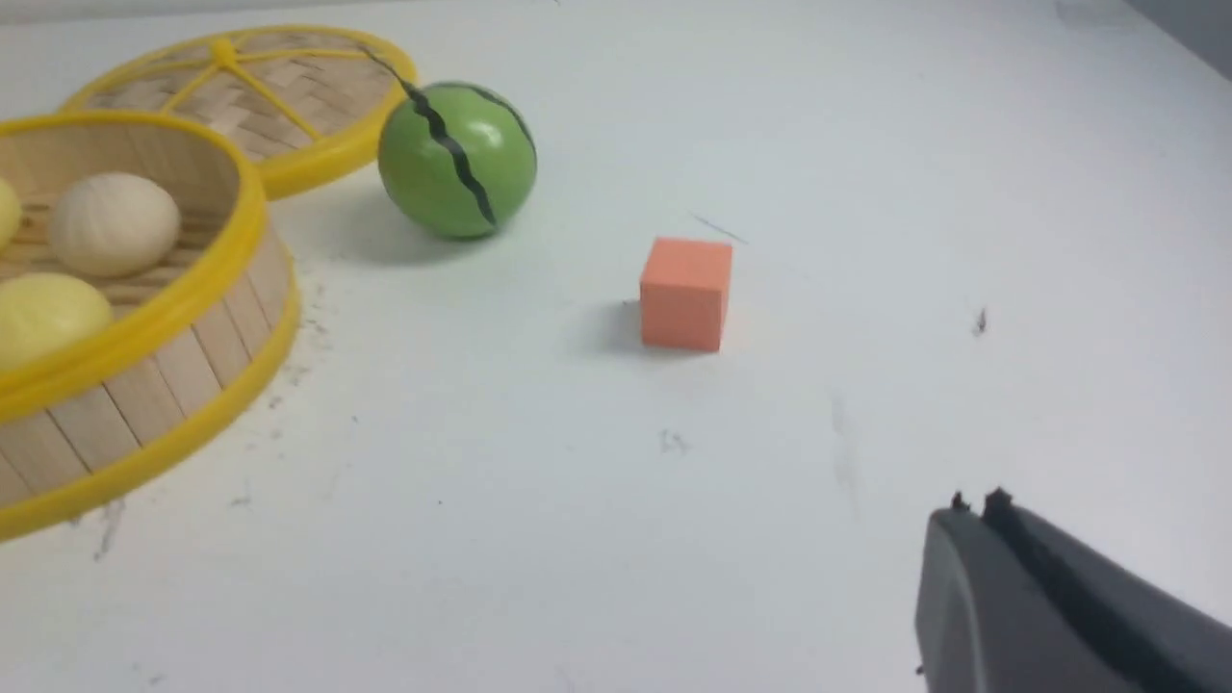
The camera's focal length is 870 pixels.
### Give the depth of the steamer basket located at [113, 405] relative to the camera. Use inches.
12.1 inches.

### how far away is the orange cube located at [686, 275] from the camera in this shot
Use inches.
13.7 inches.

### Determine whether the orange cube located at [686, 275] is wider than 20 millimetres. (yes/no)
Yes.

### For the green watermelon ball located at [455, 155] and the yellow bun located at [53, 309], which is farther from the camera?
The green watermelon ball.

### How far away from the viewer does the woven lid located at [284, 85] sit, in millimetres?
516 millimetres.

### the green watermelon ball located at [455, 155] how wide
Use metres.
0.072 metres.

